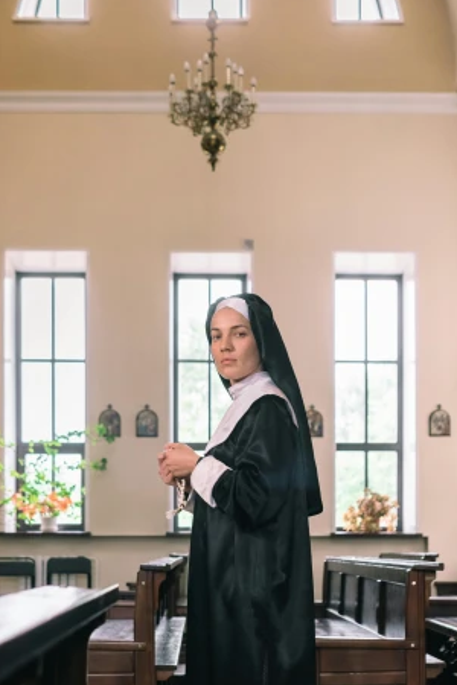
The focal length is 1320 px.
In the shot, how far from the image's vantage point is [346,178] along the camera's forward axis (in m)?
12.2

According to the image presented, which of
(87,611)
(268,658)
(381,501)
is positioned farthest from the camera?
(381,501)

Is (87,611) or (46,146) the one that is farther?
(46,146)

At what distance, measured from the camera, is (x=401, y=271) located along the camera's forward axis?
12586 millimetres

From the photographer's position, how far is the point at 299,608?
14.0 ft

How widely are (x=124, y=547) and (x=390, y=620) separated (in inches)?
220

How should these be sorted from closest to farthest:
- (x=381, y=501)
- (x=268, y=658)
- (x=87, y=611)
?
(x=87, y=611) < (x=268, y=658) < (x=381, y=501)

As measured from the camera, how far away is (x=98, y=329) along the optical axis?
1212 cm

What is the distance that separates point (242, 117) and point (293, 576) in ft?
21.3

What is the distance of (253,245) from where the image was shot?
39.8ft

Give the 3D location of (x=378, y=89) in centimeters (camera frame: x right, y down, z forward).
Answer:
(141, -238, 1227)

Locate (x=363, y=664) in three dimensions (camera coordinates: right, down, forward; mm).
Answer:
(612, 1462, 6005)

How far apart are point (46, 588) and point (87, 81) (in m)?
9.69

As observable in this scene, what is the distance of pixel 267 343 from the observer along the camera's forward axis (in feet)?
14.7

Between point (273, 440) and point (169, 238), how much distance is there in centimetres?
794

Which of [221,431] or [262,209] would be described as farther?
[262,209]

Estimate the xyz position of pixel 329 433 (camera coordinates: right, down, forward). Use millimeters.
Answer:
(931, 832, 12103)

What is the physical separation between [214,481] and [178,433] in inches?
326

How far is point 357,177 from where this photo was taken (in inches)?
480

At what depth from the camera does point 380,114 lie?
12.2 metres

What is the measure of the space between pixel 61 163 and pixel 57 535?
340 centimetres

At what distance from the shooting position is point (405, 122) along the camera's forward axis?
1224 cm
